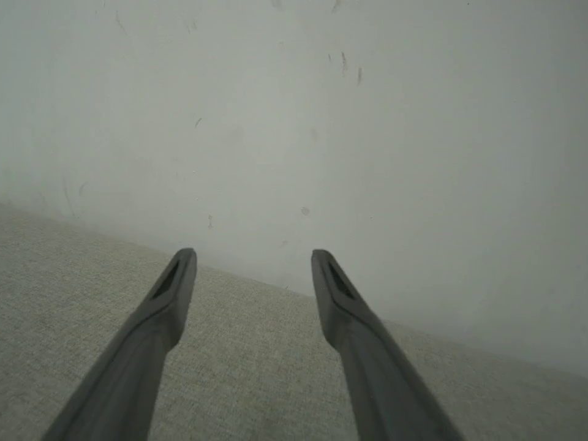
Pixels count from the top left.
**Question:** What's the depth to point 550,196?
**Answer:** about 28 centimeters

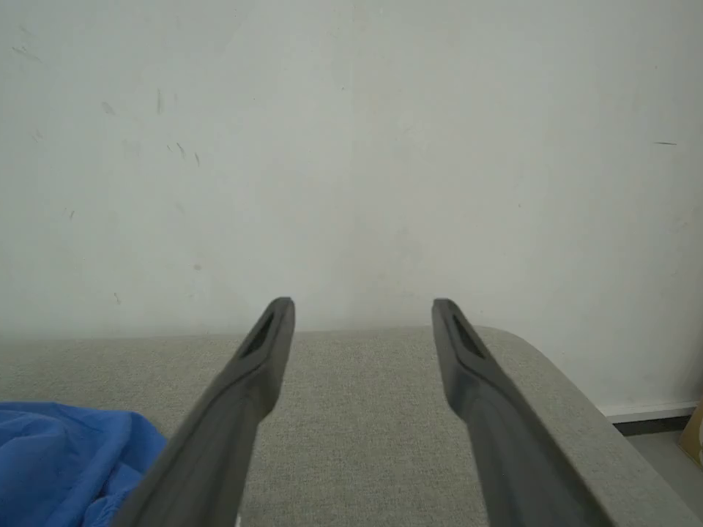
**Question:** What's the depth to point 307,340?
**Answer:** about 43 centimeters

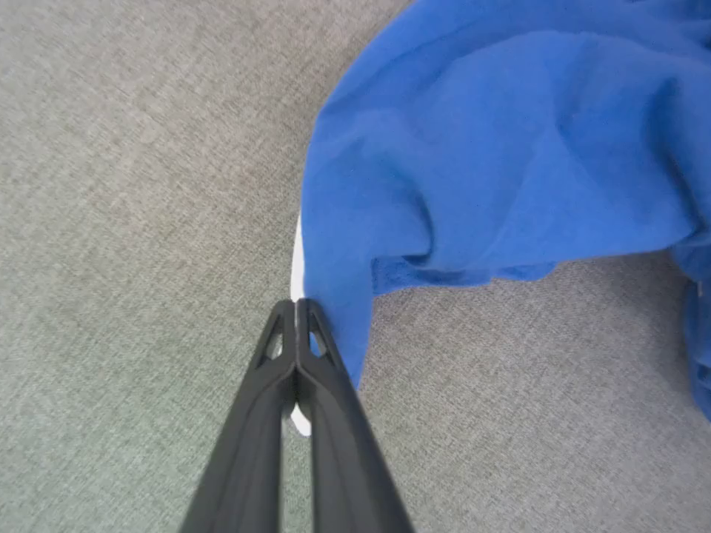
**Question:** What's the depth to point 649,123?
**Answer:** about 11 centimeters

